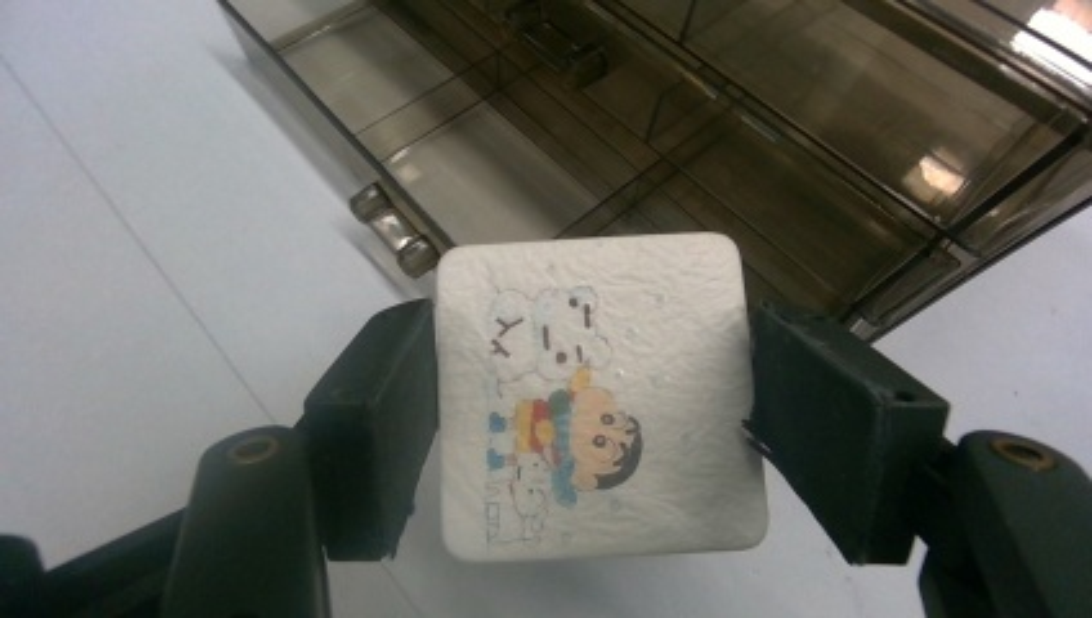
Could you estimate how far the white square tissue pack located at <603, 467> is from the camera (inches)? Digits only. 3.3
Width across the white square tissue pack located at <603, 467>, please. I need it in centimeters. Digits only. 4.9
